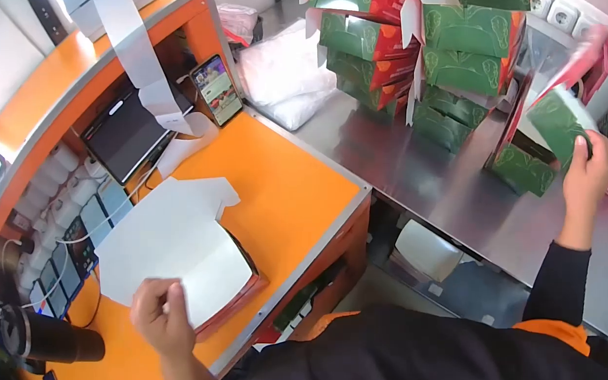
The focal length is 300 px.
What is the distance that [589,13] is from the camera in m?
0.425

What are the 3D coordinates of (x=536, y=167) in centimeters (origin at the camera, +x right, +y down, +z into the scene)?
(38.5, -3.3, 39.0)

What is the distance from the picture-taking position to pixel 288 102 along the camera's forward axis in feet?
2.157

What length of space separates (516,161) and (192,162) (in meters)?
0.644

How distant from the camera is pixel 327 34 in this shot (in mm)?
434

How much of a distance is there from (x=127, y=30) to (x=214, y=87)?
24.0 cm

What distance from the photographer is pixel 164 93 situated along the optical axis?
0.488 metres

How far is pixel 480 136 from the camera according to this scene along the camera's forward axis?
0.564 meters

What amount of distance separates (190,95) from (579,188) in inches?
29.54

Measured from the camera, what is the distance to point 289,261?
19.99 inches

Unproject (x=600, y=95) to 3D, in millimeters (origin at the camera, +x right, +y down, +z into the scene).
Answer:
(635, -197, 384)

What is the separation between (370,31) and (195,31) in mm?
336

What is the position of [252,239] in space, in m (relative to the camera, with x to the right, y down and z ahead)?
(-0.095, 0.090, 0.537)

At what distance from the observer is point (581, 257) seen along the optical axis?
0.574 m

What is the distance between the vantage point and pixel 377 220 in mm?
1245

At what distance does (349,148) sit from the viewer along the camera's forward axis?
786 mm

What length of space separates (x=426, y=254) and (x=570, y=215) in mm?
525

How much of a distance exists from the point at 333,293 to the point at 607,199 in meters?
1.027
